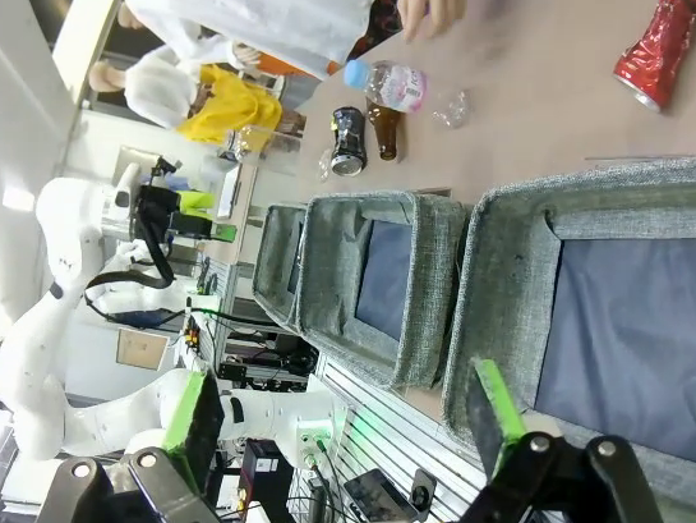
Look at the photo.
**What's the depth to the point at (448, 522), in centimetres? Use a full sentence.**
Along the camera's viewing axis, the point at (448, 522) is 64.5 centimetres out.

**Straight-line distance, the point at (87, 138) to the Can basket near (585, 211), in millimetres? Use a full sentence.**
The straight-line distance between the point at (87, 138) and the Can basket near (585, 211) is 6260 millimetres.

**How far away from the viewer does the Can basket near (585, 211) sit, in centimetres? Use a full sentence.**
The camera is separated from the Can basket near (585, 211) by 37.6 centimetres.

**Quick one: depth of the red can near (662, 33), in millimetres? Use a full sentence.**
The camera is separated from the red can near (662, 33) by 275 millimetres.

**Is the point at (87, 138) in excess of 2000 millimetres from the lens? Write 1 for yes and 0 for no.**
1

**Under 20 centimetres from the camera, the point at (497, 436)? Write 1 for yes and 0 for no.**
1

